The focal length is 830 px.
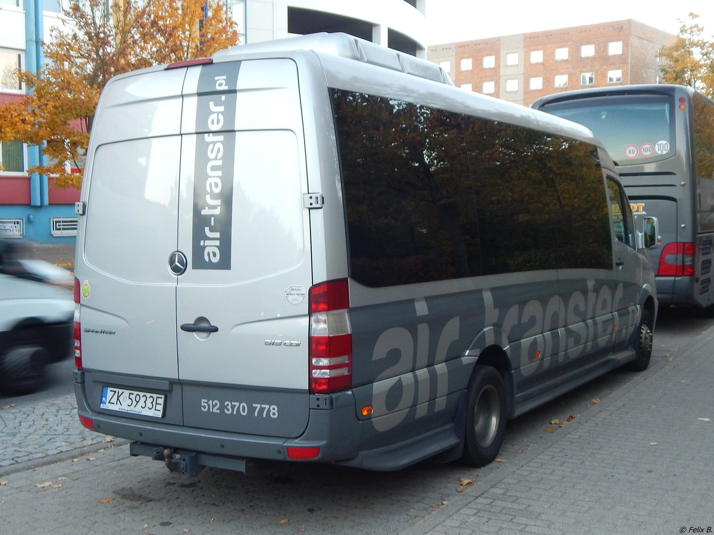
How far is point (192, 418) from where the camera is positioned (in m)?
4.73

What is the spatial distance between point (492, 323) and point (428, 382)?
0.95 meters

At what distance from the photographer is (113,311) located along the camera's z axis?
16.5ft

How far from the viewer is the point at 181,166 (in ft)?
15.6

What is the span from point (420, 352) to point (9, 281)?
4.91m

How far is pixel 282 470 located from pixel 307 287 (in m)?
1.99

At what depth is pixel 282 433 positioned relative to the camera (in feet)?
14.7

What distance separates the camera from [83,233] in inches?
206

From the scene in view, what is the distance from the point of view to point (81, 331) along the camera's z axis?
17.2 ft

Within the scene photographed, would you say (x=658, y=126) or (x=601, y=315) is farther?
(x=658, y=126)

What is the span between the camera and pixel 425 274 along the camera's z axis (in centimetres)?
513

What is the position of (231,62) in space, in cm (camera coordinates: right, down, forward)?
(-72, -117, 471)

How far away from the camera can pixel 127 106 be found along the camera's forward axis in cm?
507

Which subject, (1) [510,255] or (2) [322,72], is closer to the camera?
(2) [322,72]

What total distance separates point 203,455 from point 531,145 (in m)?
3.69

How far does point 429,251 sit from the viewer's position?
5.19 meters

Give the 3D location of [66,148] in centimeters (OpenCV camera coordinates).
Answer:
(-648, -265, 1844)

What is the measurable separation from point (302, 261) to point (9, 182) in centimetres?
2560

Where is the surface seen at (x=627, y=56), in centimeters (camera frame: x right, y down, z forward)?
(2483, -1942, 7575)

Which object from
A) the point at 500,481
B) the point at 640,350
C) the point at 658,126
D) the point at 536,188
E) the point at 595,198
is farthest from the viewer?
the point at 658,126

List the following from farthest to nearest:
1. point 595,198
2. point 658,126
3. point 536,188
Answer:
point 658,126 > point 595,198 > point 536,188

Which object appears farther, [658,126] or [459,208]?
[658,126]

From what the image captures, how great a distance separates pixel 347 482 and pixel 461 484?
2.50ft
